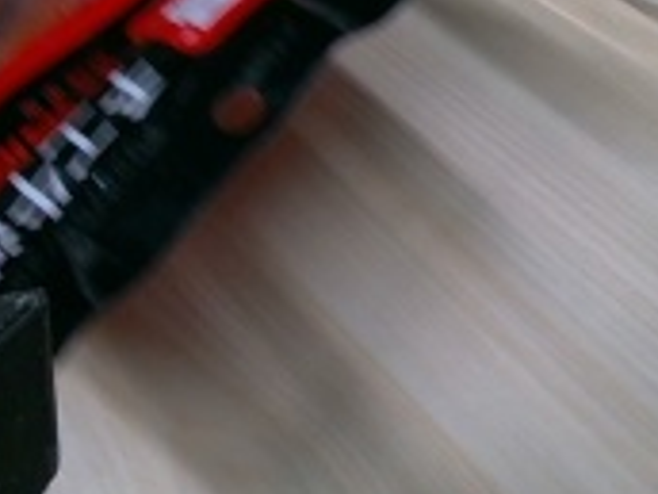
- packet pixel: (128, 55)
